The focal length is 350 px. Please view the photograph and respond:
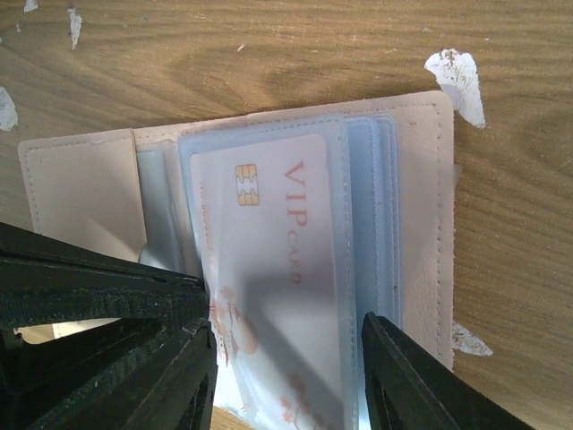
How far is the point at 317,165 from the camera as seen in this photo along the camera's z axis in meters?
0.091

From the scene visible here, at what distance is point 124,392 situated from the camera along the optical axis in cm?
5.8

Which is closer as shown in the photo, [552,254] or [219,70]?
[552,254]

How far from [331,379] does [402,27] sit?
0.322 feet

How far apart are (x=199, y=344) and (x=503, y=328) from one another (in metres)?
0.082

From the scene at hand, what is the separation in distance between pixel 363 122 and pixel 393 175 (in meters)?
0.017

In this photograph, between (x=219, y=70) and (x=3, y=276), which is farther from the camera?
(x=219, y=70)

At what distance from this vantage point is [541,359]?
0.094 meters

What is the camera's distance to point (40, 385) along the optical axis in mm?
108

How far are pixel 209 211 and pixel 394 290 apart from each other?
6.0 centimetres

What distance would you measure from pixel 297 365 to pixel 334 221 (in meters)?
0.043

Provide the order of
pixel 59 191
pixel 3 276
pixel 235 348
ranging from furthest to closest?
pixel 59 191 → pixel 235 348 → pixel 3 276

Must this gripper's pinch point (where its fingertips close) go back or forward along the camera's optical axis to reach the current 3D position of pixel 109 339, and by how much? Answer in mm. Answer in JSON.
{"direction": "forward", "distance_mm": 21}

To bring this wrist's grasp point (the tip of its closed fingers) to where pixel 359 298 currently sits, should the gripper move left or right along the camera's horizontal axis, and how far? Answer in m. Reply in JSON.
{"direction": "right", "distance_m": 0.020}

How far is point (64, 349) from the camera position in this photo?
4.57 inches

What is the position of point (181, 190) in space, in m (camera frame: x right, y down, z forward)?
(-0.037, -0.009, 0.121)

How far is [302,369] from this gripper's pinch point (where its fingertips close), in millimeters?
12

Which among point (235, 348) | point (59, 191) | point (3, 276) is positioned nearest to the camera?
point (3, 276)

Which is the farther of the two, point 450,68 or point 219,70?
point 219,70

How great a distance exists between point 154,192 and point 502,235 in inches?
4.44

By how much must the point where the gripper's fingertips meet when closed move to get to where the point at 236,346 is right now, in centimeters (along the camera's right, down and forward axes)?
(-1.7, 0.8, 1.5)

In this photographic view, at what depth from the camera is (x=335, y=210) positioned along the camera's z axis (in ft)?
0.302

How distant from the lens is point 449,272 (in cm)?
9.9

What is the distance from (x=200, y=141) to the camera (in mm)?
108

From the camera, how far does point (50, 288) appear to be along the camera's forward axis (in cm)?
8.7

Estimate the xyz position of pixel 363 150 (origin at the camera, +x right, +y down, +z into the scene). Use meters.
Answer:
(0.020, -0.017, 0.094)

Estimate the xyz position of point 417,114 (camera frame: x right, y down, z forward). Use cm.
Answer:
(3.5, -2.8, 9.4)
